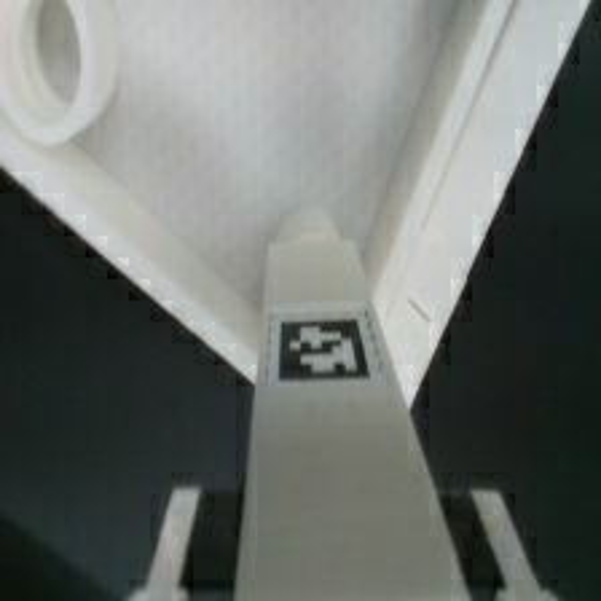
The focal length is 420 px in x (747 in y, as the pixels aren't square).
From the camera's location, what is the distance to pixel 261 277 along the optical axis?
7.34 inches

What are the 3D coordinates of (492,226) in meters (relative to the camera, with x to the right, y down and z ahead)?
(0.083, -0.017, 0.189)

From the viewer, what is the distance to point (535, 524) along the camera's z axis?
0.22 metres

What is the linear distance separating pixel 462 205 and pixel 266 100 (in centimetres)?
8.0

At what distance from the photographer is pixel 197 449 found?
0.20m

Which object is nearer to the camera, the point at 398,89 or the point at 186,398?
the point at 398,89

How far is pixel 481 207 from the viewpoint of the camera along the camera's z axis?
0.16 meters

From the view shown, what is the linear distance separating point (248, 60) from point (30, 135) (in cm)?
7.9

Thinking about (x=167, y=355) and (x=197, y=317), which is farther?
(x=167, y=355)

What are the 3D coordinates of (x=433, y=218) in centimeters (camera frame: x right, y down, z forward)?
(4.8, -1.6, 16.0)

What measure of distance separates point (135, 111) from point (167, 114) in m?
0.01

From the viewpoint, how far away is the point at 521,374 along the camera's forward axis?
204mm

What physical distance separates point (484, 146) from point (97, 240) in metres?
0.14

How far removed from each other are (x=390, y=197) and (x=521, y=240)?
0.06 meters

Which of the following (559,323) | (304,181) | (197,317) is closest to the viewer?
(197,317)

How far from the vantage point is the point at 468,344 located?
0.20m

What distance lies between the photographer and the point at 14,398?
0.19 m

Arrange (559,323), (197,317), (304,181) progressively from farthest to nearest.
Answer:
1. (559,323)
2. (304,181)
3. (197,317)

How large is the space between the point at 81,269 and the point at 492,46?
0.560ft

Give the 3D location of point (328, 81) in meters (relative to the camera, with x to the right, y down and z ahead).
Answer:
(0.010, -0.049, 0.173)

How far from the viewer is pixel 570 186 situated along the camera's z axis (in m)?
0.19

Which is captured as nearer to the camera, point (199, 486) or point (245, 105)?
point (245, 105)

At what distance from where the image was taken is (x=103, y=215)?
0.15 m
